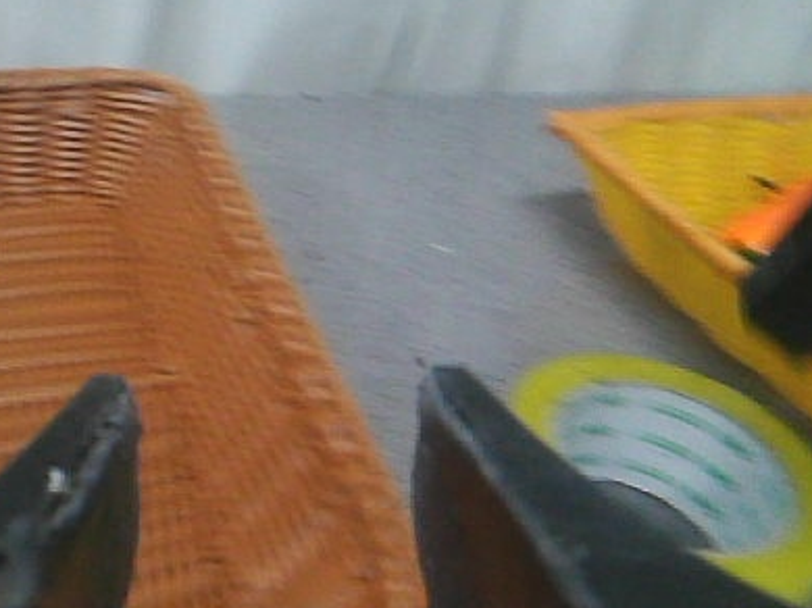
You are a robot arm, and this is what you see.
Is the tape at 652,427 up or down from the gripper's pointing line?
down

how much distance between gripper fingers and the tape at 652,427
0.311 meters

